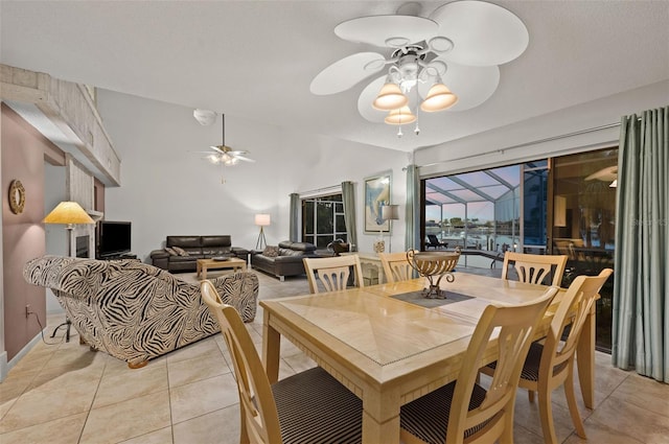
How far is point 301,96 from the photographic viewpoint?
96.0 inches

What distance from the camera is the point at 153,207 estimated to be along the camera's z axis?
731 cm

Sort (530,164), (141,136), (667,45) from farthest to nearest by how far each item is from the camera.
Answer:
(141,136) → (530,164) → (667,45)

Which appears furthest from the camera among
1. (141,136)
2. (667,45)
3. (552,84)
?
(141,136)

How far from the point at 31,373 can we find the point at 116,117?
6.42 meters

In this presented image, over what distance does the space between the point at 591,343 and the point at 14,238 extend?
4328mm

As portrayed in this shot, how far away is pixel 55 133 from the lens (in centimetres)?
289

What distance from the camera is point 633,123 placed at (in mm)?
2365

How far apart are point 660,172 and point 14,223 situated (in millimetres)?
5143

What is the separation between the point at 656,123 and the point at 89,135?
5.58 m

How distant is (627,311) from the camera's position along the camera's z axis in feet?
7.86

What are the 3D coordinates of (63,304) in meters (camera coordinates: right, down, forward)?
(-2.32, 0.71, 2.54)

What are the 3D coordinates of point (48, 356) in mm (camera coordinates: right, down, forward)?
(-2495, 1177, 2584)

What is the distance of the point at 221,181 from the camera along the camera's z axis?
26.8 feet

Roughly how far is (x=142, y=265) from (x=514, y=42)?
286cm

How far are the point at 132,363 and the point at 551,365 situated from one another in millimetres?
2878

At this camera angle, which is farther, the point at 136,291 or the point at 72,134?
the point at 72,134

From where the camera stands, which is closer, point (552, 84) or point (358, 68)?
point (358, 68)

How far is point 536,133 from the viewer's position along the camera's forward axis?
3.13 metres

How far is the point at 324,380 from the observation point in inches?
53.2

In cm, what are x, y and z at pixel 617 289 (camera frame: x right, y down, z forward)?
(237, 57, 248)

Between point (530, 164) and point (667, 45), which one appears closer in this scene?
point (667, 45)

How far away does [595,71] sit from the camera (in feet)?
6.73
